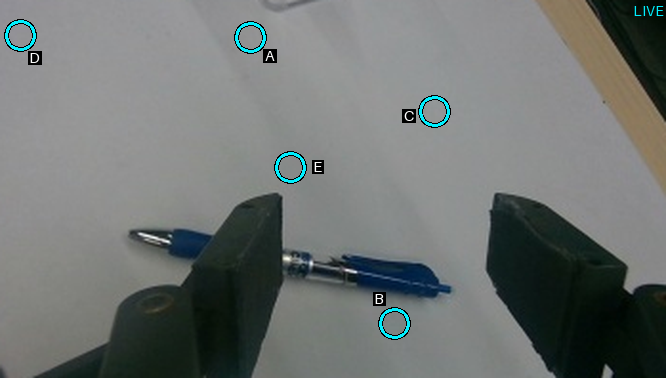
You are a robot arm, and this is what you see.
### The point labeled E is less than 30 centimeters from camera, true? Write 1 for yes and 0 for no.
1

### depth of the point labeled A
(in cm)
21.4 centimeters

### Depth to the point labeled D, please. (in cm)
17.9 centimeters

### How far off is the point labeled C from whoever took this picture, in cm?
24.0 centimeters

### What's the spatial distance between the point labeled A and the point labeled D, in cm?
9.7 centimeters

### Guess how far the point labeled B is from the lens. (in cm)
19.6 centimeters

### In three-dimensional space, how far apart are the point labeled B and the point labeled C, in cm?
12.1 centimeters

